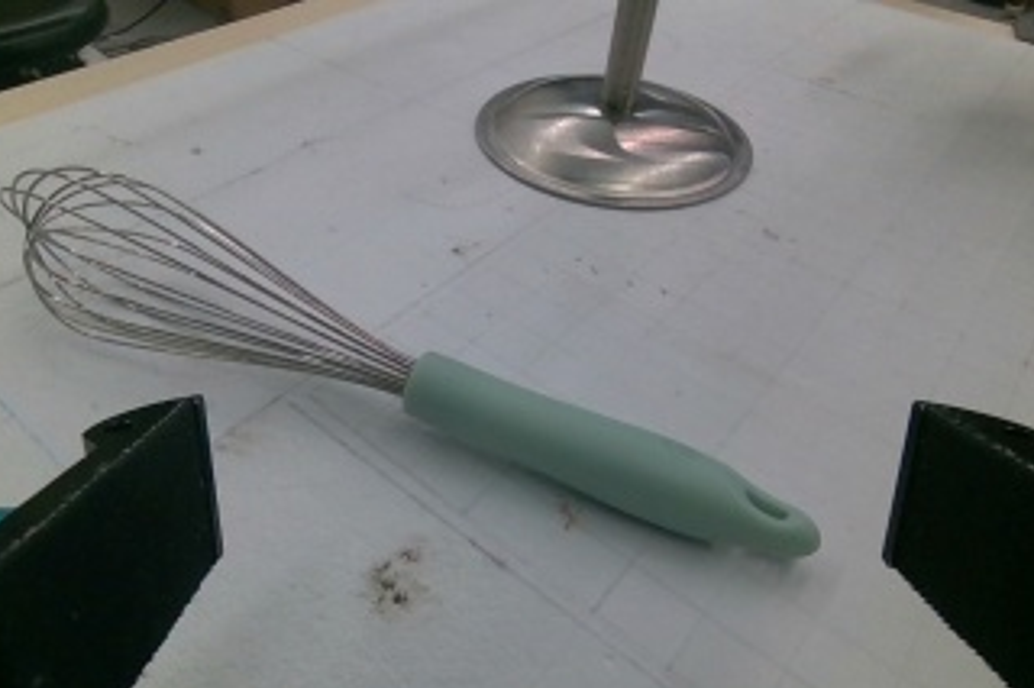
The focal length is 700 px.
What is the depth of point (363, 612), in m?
0.18
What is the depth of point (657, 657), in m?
0.18
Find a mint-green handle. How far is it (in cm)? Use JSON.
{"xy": [634, 469], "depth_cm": 19.9}
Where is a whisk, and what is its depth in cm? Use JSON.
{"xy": [150, 282], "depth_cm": 27.5}
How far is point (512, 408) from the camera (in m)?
0.21
